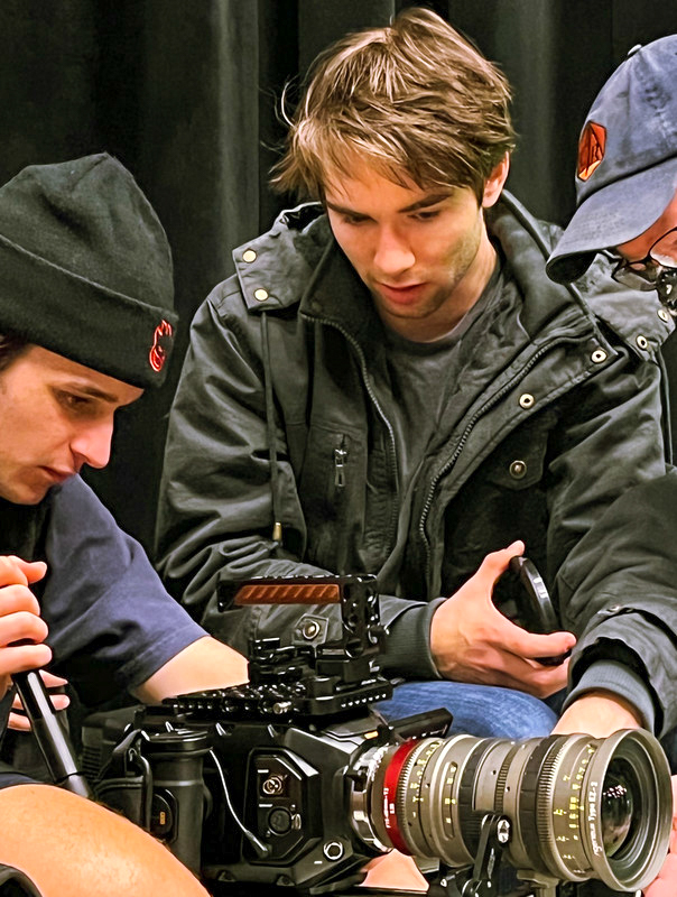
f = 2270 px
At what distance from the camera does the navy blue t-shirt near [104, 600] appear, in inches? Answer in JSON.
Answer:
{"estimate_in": 75.6}
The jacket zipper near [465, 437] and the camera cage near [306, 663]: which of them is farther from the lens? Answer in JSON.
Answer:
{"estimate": "jacket zipper"}
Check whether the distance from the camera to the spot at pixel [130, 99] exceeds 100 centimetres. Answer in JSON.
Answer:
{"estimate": true}
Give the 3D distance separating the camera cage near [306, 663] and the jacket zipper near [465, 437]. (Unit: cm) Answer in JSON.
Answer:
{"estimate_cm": 41.9}
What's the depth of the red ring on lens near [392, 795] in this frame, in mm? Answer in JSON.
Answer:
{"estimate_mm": 1653}
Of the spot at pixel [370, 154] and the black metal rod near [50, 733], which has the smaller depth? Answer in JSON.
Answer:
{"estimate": "black metal rod near [50, 733]"}
